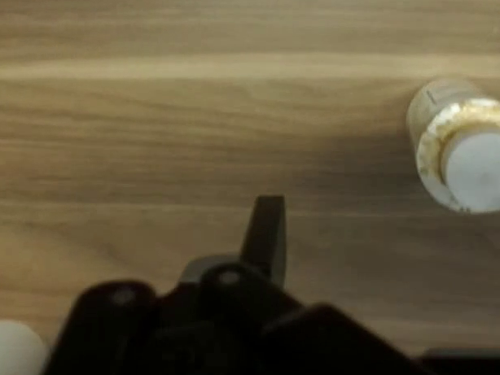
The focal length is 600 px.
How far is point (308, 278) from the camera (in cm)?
30.7
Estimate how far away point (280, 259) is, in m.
0.138
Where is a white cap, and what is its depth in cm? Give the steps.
Position in the image: (484, 165)
Endpoints: (482, 129), (489, 211)
Span in the image = sqrt((489 - 482)^2 + (211 - 129)^2) = 82 px
True span: about 2.8 cm
Depth = focal length * true span / span in the image = 600 * 2.8 / 82 = 20.5 cm
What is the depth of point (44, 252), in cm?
31.6
